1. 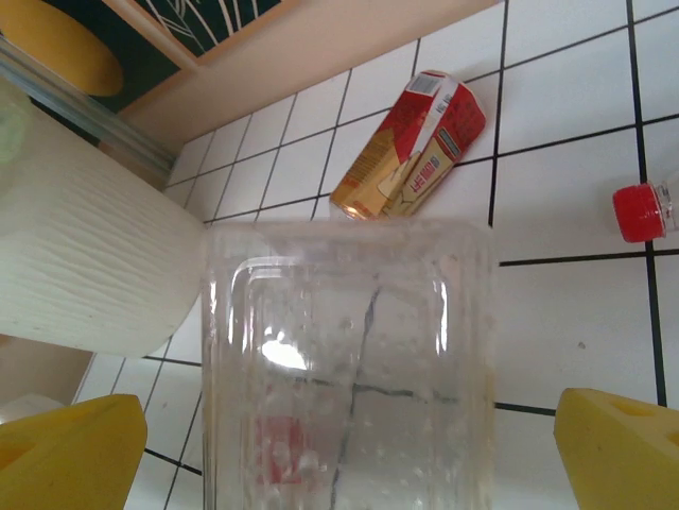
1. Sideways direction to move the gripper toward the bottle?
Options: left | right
right
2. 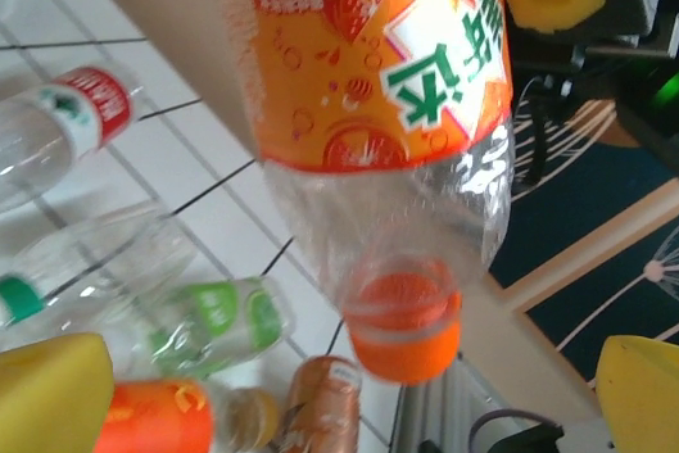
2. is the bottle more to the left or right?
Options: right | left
left
